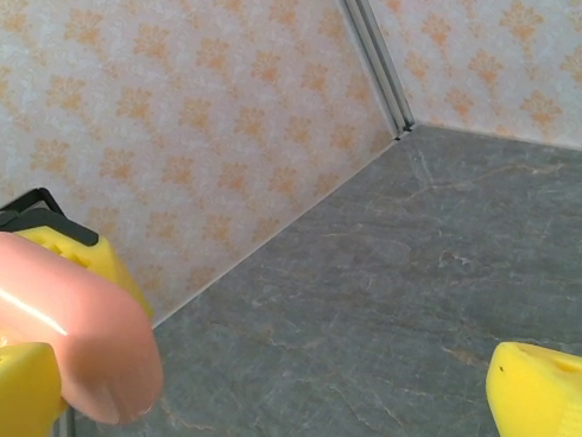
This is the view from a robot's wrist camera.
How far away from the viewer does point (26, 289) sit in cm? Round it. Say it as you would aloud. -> ten centimetres
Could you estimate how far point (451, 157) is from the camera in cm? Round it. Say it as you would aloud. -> seventy centimetres
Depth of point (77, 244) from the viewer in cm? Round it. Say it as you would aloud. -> fifteen centimetres
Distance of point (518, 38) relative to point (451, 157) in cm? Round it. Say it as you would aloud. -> eighteen centimetres
